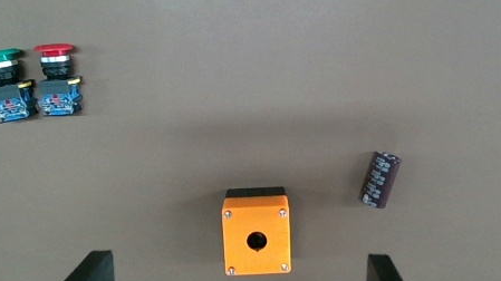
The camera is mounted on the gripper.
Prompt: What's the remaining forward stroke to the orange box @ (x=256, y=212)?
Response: Roughly 0.292 metres ahead of the tips.

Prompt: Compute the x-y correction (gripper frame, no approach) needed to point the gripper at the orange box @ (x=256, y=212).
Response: You'd move 0.004 metres to the left and 0.087 metres down.

